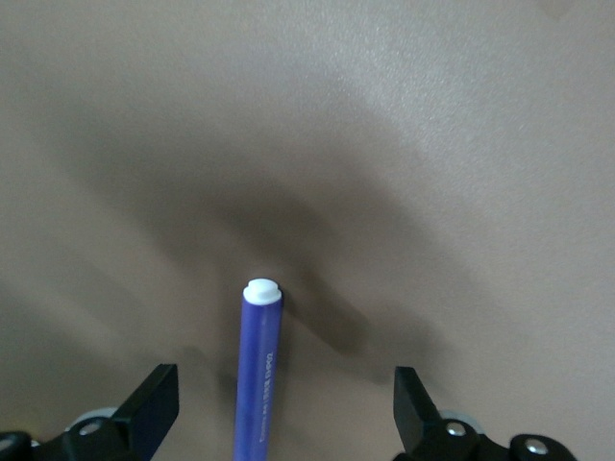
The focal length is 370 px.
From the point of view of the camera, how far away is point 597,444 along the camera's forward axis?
6.54 inches

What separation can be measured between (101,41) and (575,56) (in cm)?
16.0

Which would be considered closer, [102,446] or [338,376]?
[102,446]

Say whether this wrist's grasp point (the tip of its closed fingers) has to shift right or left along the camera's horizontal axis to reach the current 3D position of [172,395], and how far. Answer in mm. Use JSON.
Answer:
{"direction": "left", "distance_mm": 44}

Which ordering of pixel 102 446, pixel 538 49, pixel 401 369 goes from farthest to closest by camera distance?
pixel 401 369, pixel 538 49, pixel 102 446

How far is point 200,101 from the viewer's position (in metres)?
0.132

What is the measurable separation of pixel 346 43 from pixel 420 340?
118 mm

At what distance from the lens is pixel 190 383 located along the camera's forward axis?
16.7 cm

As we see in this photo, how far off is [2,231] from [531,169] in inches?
8.15

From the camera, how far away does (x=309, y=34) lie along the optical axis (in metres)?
0.124

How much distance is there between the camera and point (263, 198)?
5.55 inches

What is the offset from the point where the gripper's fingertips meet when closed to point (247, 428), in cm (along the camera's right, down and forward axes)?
(-1.7, 2.3, -0.3)

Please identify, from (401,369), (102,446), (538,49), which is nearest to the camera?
(102,446)

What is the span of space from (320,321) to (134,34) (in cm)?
12.6

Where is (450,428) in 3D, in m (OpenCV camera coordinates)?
(0.039, 0.055, 0.104)

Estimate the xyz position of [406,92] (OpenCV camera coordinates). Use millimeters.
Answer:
(33, -49, 128)

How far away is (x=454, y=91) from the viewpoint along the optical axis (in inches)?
5.00

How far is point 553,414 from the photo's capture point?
163mm

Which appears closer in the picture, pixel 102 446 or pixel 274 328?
pixel 102 446

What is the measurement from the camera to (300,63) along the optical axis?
4.99 inches

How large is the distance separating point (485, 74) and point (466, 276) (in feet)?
0.242

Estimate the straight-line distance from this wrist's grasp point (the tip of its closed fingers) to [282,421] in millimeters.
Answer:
25

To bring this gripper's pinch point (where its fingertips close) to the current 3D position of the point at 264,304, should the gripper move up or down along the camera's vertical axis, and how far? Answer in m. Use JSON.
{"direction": "up", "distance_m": 0.035}

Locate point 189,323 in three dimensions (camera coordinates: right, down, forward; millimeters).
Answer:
(-51, 38, 158)

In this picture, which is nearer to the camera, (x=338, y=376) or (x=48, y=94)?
(x=48, y=94)

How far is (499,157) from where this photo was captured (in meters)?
0.133
